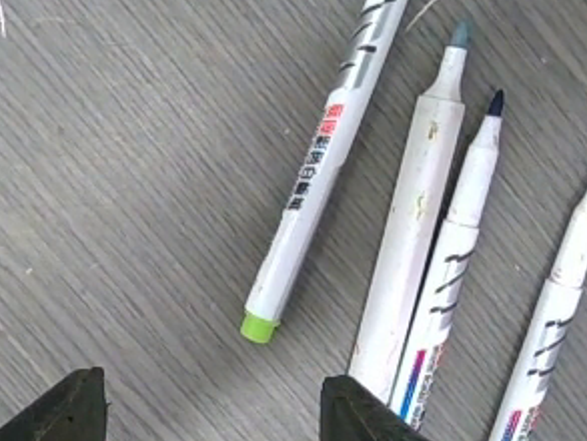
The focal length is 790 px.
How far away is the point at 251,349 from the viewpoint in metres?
0.229

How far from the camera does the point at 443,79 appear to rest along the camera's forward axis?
212 millimetres

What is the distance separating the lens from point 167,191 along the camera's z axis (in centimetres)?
22.1

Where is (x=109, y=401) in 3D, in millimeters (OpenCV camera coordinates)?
(-56, 55, 231)

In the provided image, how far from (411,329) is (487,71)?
2.83 inches

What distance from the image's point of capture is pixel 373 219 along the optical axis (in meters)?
0.223

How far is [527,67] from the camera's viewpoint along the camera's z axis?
0.218m

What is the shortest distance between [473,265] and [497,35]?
0.203ft

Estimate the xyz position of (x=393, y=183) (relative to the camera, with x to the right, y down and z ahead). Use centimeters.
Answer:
(2.7, -1.0, 22.2)

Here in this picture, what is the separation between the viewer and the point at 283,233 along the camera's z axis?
0.214 metres

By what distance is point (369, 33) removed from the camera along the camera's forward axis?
0.207m

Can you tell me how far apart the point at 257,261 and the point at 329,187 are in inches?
1.21

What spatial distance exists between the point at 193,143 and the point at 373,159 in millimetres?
50

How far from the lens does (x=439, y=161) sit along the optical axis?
0.211m

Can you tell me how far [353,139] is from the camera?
0.219 m

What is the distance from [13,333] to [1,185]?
4.4 cm

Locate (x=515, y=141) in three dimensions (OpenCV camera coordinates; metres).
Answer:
(0.059, -0.021, 0.221)

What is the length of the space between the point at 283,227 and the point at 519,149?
0.067m
